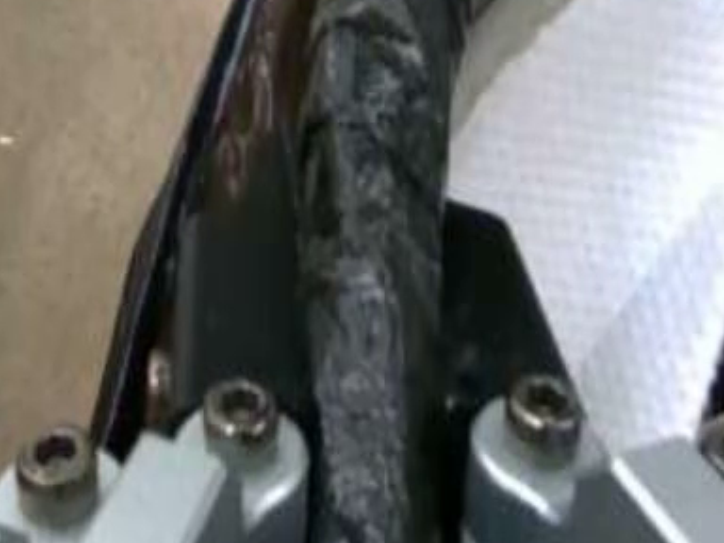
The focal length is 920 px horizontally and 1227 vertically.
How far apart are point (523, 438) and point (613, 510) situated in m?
0.012

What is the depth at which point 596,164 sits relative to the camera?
196mm

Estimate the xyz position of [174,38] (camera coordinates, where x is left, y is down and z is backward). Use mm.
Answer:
(194, -184, -945)

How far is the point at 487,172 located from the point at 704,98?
1.91 inches

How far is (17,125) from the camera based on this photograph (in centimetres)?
78.3

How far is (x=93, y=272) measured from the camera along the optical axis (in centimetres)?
72.9

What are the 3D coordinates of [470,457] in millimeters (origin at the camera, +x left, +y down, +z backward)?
(-10, 13, -93)

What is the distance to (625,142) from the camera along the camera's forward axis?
19.7cm

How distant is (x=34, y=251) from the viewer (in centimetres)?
71.4

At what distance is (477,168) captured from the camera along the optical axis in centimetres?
18.8

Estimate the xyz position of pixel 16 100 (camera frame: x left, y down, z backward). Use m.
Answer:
(0.310, -0.116, -0.801)

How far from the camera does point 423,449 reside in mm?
95

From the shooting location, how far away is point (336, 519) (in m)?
0.090

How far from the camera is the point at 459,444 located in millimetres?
99
